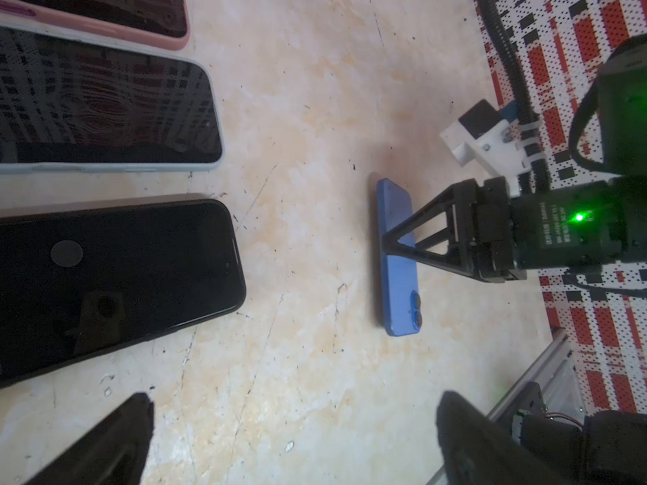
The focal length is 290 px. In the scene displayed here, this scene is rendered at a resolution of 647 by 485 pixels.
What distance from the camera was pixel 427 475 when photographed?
0.306 meters

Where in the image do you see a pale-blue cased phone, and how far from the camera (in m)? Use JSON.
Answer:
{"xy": [52, 108], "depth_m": 0.144}

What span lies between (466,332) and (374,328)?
17.0 cm

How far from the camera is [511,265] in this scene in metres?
0.222

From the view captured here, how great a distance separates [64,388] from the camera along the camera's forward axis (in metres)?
0.138

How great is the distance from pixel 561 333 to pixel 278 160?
0.656m

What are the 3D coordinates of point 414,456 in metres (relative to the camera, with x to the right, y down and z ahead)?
(0.088, 0.197, 0.298)

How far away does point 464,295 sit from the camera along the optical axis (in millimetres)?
407

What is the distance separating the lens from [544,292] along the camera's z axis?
64.8cm

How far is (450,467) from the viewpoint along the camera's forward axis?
0.302 feet

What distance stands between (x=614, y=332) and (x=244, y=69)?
733 mm

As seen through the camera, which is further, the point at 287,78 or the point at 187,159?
the point at 287,78

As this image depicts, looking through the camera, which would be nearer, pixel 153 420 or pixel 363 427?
pixel 153 420

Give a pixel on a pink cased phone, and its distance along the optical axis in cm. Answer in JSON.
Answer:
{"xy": [98, 9], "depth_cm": 16.6}

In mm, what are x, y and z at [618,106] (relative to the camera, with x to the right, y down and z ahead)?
(162, -71, 181)

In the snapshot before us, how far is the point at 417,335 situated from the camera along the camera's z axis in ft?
1.085

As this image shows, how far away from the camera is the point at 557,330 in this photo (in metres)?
0.629

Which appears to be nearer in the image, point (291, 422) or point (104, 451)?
point (104, 451)

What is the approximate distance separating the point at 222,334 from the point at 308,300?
0.251 ft
